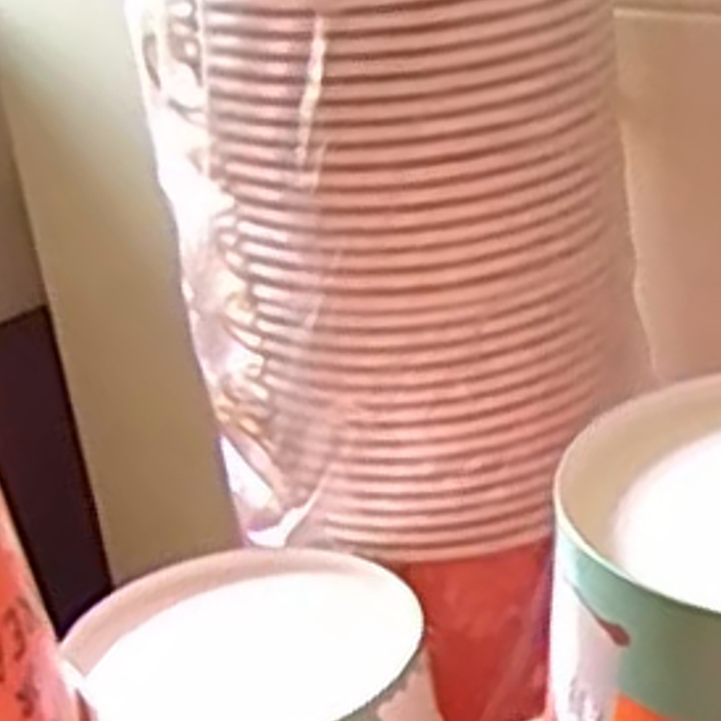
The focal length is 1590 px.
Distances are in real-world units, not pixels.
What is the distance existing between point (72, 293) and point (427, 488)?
0.701 m

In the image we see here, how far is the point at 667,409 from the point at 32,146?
899 millimetres

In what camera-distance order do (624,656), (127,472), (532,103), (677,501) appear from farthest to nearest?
1. (127,472)
2. (532,103)
3. (677,501)
4. (624,656)

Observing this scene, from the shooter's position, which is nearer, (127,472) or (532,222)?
(532,222)

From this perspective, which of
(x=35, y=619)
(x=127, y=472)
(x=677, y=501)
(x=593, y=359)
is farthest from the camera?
(x=127, y=472)

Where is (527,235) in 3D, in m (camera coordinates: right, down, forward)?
(0.062, -0.047, 0.591)

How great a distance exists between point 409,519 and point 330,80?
0.573ft

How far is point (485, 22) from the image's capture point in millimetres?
566

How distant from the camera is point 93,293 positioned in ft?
4.210

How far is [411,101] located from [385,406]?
11.4 cm

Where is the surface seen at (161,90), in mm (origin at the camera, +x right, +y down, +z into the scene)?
(-74, -102, 611)

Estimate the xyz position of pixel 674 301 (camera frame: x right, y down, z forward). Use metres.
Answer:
(0.143, -0.027, 0.718)

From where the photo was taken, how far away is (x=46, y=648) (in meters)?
0.430

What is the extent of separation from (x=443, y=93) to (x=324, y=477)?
0.155 m

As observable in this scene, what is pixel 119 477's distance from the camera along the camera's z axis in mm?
1383

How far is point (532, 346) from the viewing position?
608 mm

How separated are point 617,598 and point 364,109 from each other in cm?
27.1

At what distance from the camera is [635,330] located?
663 mm

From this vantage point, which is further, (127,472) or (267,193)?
(127,472)

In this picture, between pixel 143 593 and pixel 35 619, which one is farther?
pixel 143 593

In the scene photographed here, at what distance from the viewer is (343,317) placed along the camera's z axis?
58.7cm

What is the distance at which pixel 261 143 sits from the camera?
0.592m

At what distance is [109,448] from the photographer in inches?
53.80
